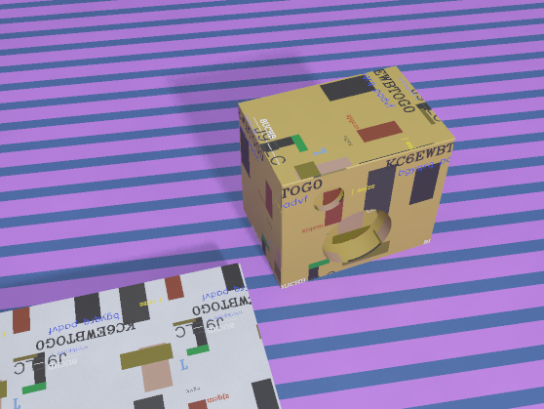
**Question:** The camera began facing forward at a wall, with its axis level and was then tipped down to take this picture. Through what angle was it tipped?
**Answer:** Around 48°

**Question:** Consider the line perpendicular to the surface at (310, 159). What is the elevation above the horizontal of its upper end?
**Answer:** Around 90°

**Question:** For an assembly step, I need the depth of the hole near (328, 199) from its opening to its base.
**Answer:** Around 0.3 centimeters

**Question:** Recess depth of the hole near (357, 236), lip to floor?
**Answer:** Around 1.2 centimeters

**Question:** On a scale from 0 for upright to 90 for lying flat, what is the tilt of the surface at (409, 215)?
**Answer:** Around 0°

